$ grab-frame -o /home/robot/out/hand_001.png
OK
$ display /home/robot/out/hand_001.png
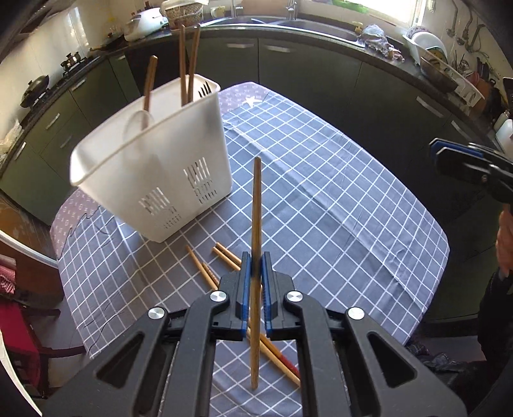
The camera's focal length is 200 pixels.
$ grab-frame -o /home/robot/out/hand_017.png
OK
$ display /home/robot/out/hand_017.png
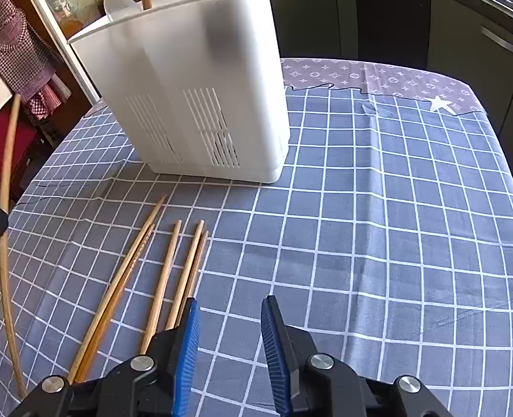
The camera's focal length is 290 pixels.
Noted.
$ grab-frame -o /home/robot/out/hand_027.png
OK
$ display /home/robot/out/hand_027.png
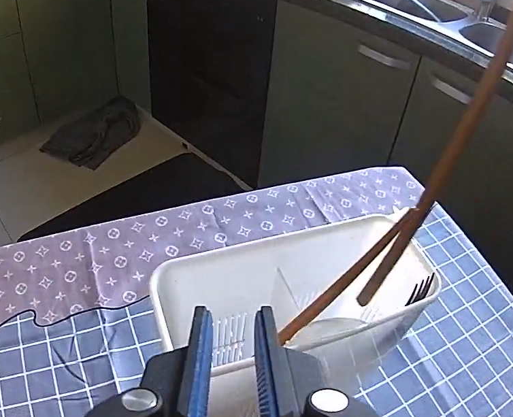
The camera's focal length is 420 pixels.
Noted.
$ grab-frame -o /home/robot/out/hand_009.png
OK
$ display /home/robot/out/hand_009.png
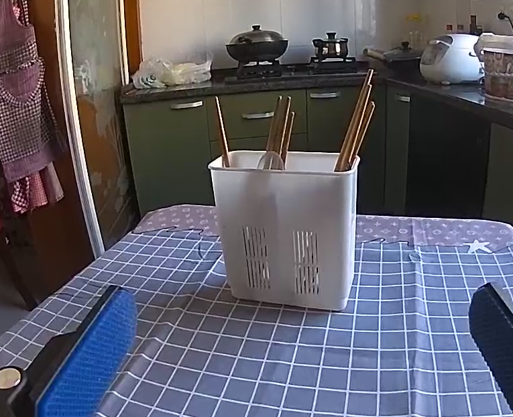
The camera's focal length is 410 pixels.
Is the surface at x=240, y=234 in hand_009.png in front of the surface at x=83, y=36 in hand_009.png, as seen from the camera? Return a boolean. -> true
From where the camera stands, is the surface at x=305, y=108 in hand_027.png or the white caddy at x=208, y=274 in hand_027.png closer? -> the white caddy at x=208, y=274 in hand_027.png
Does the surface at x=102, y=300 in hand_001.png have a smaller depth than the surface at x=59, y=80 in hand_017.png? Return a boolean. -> true
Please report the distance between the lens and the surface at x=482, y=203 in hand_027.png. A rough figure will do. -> 81 cm
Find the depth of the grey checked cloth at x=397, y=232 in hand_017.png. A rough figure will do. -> 20 cm
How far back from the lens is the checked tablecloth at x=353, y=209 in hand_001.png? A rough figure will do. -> 26 cm
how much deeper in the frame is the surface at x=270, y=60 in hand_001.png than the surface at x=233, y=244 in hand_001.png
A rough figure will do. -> 39 cm
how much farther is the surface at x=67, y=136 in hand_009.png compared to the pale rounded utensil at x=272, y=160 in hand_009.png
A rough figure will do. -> 93 cm
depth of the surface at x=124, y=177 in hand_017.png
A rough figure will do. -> 29 cm
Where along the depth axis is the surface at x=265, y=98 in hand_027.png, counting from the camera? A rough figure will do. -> 118 cm
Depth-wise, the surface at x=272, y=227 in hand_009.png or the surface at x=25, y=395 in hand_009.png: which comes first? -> the surface at x=25, y=395 in hand_009.png
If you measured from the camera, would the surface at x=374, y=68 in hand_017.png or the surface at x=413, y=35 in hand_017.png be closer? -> the surface at x=374, y=68 in hand_017.png
